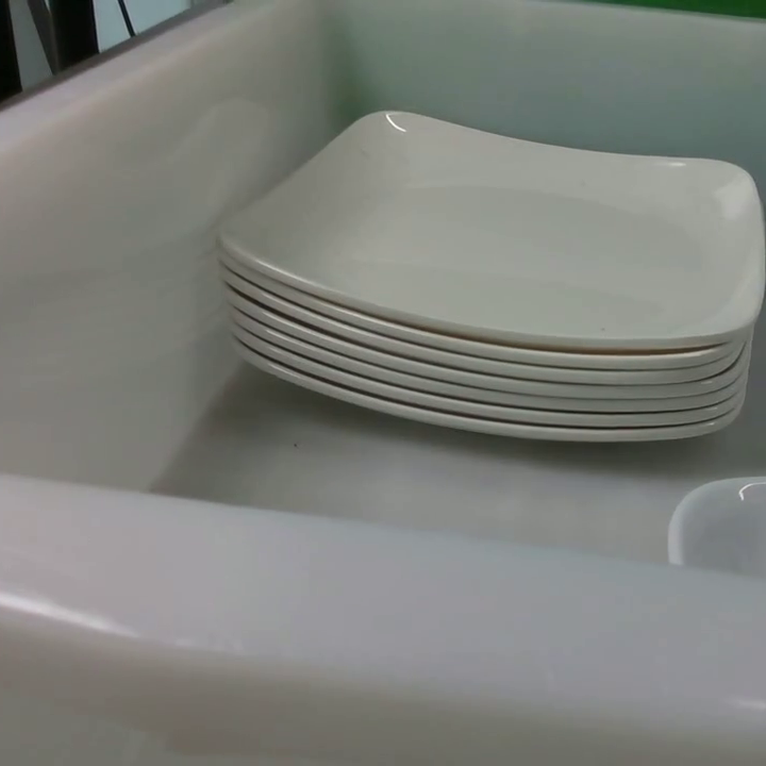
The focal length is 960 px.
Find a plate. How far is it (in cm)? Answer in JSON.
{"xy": [487, 237], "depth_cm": 53.6}
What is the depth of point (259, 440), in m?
0.43
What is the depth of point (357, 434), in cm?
43.5
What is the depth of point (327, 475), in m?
0.41
